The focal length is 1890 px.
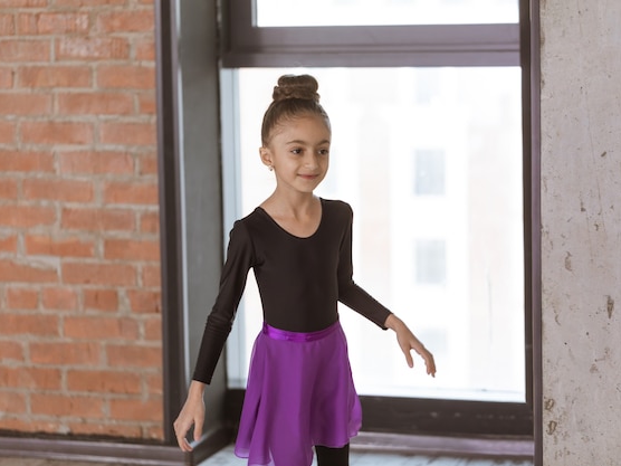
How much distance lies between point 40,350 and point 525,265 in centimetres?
141

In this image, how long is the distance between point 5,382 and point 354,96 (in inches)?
50.7

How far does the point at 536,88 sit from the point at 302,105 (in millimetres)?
599

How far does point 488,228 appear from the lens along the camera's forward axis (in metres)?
5.11

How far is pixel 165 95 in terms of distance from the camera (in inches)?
196

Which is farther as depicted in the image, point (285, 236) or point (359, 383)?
point (359, 383)

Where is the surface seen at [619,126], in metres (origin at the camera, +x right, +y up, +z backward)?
(0.66, 0.23, -4.06)

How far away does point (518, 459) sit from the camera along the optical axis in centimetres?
507

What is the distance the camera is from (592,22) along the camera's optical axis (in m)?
4.06

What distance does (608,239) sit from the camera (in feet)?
13.5

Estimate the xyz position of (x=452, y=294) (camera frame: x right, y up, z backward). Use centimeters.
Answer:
(39, -17, -516)

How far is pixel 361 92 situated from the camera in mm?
5170

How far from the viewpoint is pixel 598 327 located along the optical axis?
13.6 feet

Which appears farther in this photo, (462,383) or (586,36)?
(462,383)

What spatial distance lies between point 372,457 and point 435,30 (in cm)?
118

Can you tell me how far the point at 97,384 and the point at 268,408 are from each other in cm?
148

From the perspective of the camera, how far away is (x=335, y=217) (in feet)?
13.1

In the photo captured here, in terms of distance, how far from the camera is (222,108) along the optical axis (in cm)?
533

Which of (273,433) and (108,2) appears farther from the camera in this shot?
(108,2)

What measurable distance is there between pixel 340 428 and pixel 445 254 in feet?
4.32

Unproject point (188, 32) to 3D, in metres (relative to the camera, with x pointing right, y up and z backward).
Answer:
(-0.33, 0.53, -5.03)
